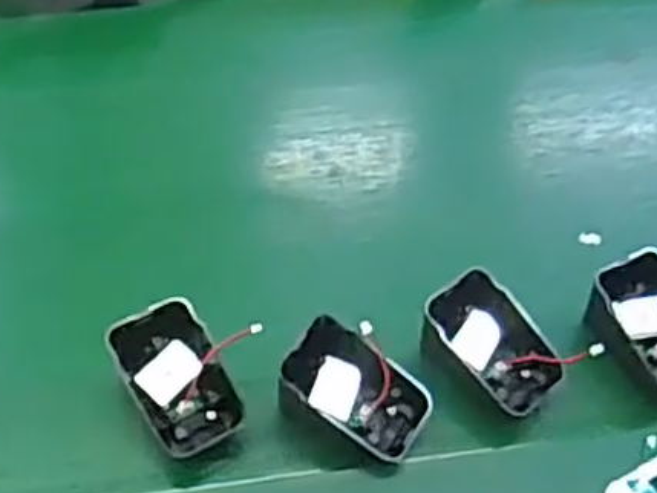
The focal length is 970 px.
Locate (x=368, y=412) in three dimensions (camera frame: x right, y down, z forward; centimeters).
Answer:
(1.8, 7.8, 46.1)

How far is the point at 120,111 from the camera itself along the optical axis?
2.353 ft

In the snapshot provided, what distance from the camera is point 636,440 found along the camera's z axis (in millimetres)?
468

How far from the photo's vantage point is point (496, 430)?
49.1cm

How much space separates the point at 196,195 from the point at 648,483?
0.409m

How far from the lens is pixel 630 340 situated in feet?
1.601

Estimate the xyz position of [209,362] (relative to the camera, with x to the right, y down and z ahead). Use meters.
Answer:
(-0.056, 0.054, 0.458)

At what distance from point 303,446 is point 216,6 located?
1.233 ft

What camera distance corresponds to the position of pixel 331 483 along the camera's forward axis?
17.93 inches

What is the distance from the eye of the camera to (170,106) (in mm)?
730

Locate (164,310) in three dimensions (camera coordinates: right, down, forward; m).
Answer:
(-0.078, 0.030, 0.458)

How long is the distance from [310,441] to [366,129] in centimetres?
21.9

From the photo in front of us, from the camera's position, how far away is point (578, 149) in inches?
24.49

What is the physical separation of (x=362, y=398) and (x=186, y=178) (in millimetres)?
328

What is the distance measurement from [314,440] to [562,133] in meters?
0.279

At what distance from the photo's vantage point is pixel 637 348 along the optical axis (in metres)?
0.494

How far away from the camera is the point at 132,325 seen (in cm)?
45.4

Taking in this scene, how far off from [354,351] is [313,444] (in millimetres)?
51
